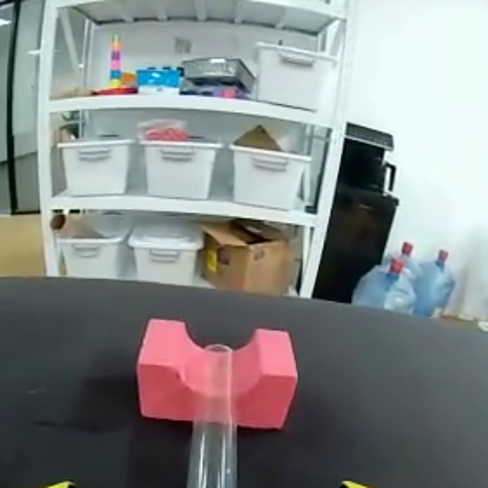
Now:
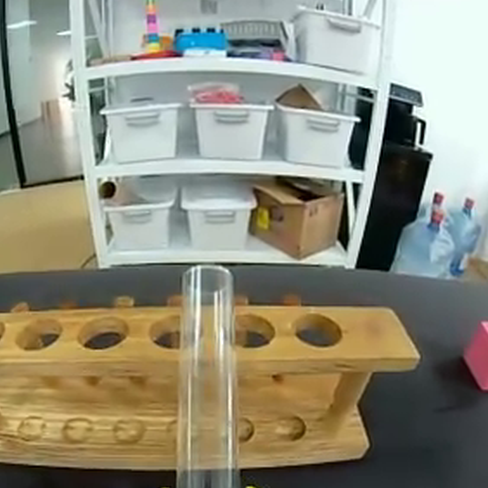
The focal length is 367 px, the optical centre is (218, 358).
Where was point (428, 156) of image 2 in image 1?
[394, 202]
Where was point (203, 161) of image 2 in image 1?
[152, 199]
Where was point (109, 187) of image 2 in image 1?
[60, 219]
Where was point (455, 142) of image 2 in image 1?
[432, 191]
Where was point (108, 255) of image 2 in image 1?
hidden
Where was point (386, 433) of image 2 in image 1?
out of view
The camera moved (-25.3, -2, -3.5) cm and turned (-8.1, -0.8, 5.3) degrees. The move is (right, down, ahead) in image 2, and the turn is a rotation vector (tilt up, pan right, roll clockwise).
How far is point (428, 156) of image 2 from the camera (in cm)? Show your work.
In image 1: (394, 202)
Lens distortion: too large to triangulate
Depth: about 131.9 cm
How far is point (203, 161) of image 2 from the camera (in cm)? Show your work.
In image 1: (152, 199)
Lens distortion: too large to triangulate
Depth: about 123.8 cm
